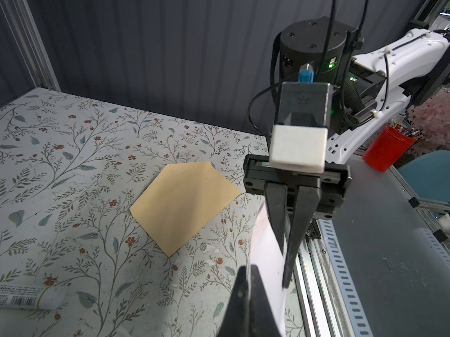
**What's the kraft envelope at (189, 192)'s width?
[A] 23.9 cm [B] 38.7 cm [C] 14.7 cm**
[C]

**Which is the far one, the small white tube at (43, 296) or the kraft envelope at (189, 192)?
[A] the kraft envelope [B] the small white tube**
[A]

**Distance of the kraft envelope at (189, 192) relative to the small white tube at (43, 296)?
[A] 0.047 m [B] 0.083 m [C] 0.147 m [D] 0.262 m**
[D]

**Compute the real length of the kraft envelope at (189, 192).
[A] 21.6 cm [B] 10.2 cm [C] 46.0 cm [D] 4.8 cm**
[A]

